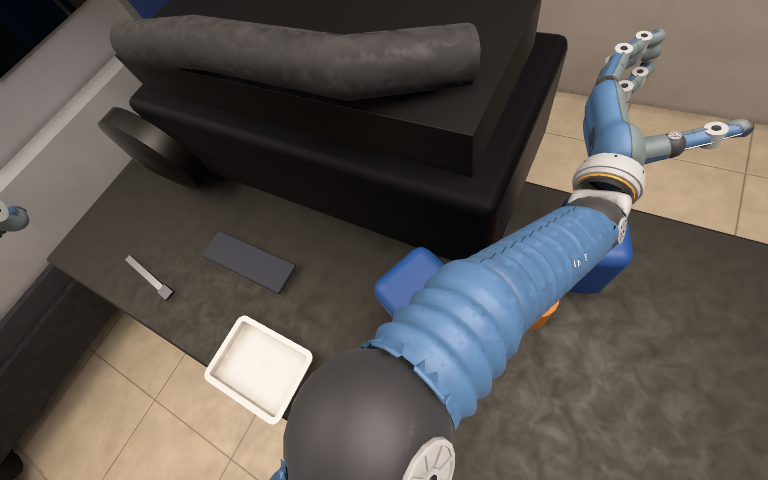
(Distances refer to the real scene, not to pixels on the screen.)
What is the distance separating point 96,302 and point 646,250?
8.344 ft

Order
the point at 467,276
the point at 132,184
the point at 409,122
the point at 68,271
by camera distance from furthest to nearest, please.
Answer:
the point at 132,184 → the point at 68,271 → the point at 409,122 → the point at 467,276

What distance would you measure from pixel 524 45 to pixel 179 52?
757 mm

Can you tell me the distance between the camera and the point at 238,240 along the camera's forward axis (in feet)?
4.060

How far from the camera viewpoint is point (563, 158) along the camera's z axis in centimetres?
209.5

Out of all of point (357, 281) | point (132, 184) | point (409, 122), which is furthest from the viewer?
point (132, 184)

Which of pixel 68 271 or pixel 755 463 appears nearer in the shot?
pixel 755 463

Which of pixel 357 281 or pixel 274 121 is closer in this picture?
pixel 274 121

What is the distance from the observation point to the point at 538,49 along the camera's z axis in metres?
0.873

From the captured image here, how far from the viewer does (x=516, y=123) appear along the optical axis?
79.0cm

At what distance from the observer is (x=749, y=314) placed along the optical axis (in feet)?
2.774

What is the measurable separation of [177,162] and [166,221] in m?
0.309

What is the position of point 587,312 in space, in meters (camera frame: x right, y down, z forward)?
(0.531, 0.189, 0.923)

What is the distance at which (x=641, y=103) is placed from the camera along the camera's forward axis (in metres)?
2.130

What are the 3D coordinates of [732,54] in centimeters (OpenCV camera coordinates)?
(169.0, -90.0, 171.6)

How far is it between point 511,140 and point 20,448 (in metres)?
3.021

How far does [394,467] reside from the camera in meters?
0.184

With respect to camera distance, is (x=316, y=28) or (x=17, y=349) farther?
(x=17, y=349)

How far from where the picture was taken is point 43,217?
1692 millimetres

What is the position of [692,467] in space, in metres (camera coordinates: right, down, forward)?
(0.653, 0.482, 0.749)

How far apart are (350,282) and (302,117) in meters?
0.503

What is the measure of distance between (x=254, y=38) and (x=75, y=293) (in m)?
1.935

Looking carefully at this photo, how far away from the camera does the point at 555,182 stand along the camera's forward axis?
2.038 meters
